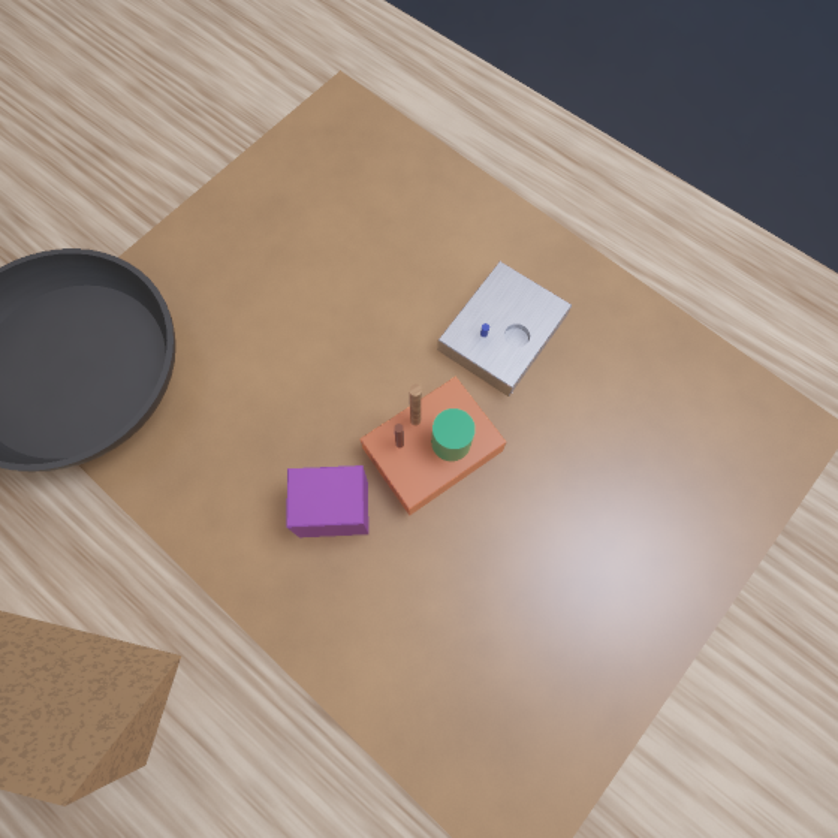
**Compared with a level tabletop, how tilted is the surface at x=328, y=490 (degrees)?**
0

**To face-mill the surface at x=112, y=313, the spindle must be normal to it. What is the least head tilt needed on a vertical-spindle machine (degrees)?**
0

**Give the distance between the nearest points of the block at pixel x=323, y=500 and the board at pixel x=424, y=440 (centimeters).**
0.8

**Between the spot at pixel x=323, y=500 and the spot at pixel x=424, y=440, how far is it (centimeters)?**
6.3

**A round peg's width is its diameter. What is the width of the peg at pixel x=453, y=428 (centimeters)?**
2.1

